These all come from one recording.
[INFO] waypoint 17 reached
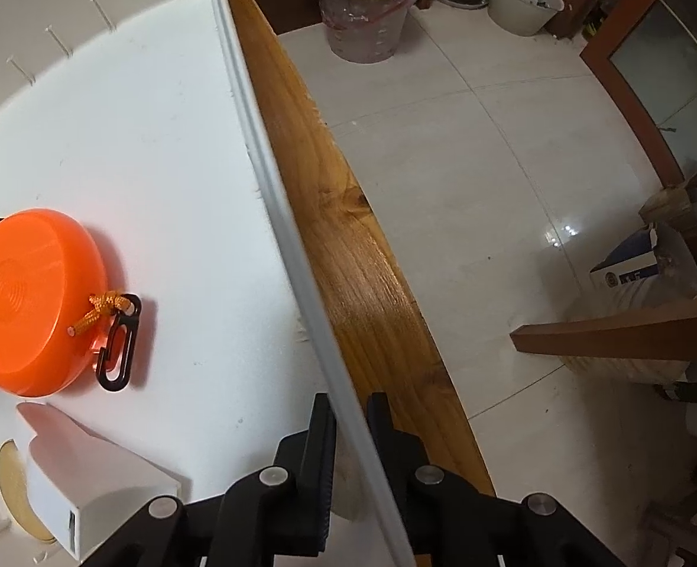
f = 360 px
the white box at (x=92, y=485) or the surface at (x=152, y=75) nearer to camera the white box at (x=92, y=485)
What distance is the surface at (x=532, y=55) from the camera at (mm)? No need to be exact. 964 mm
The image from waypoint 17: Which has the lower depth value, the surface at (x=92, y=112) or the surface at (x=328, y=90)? the surface at (x=92, y=112)
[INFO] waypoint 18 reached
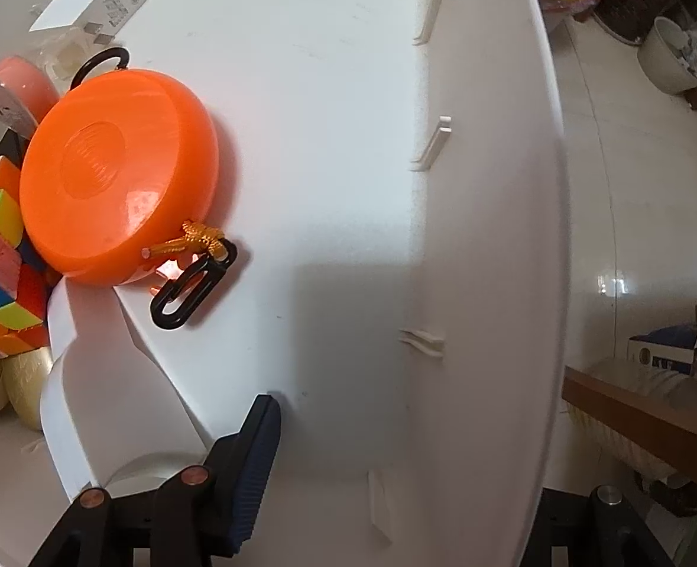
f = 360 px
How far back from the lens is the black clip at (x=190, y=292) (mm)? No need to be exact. 117 mm
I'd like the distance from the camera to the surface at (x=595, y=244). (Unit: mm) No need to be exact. 770 mm
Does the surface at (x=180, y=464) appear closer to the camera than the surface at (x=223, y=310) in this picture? yes
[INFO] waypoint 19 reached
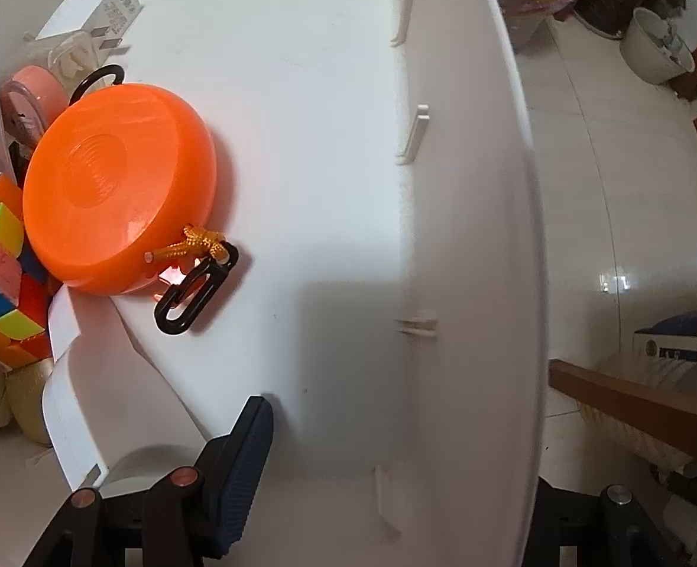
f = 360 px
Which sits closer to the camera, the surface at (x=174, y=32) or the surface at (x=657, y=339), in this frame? the surface at (x=174, y=32)
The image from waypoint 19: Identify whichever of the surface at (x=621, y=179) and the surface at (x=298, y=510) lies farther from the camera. the surface at (x=621, y=179)
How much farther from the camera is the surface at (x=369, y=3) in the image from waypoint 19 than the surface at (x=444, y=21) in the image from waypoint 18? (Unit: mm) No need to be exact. 39 mm
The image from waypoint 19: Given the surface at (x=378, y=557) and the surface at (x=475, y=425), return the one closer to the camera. the surface at (x=475, y=425)
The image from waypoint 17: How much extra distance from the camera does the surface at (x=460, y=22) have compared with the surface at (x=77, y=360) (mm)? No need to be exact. 869 mm
